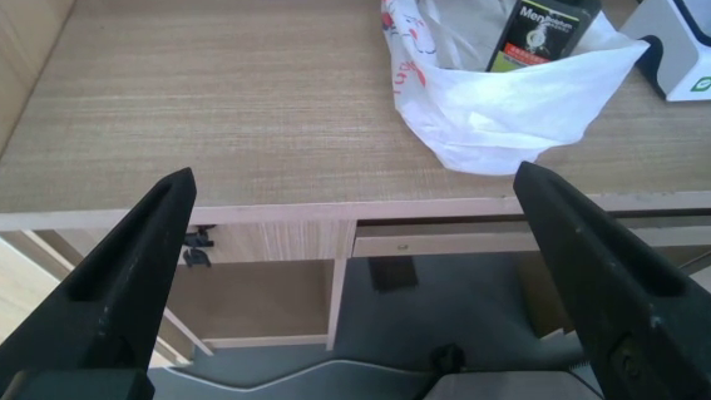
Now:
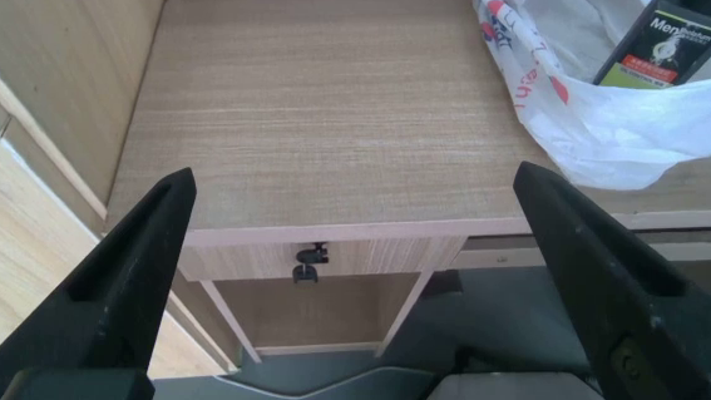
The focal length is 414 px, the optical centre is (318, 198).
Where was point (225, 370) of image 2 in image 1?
[172, 362]
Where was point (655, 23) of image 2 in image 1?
[523, 11]
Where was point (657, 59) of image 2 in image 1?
[531, 47]
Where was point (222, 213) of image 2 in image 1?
[97, 196]
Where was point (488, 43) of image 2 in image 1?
[385, 32]
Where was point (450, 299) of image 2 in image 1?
[405, 292]
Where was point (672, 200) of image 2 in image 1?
hidden
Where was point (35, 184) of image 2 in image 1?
out of view
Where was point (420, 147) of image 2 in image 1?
[303, 133]
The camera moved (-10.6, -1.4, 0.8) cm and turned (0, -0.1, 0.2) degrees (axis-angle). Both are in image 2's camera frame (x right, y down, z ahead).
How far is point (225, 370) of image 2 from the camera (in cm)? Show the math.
Same point in image 1: (172, 362)
Lens distortion: small
With the camera's turn undone = (172, 362) rotated by (0, 0.1, -0.2) degrees = (173, 362)
Shift in x = 173 − 225 = -52 px
Pixels from centre = 173 − 318 = -145 px
Depth = (focal length × move right − pixels from centre × move ahead) / shift = (414 × (-10.6) − (-145) × 0.8) / (-52) = (-4388.4 − (-116)) / (-52) = -4272.4 / (-52) = 82.2 cm
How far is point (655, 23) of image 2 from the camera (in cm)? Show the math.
Same point in image 1: (523, 11)
Lens distortion: small
With the camera's turn undone = (523, 11) rotated by (0, 0.1, -0.2) degrees = (523, 10)
Shift in x = 523 − 655 = -132 px
Pixels from centre = 523 − 318 = 205 px
Depth = (focal length × move right − pixels from centre × move ahead) / shift = (414 × (-10.6) − 205 × 0.8) / (-132) = (-4388.4 − 164) / (-132) = -4552.4 / (-132) = 34.5 cm
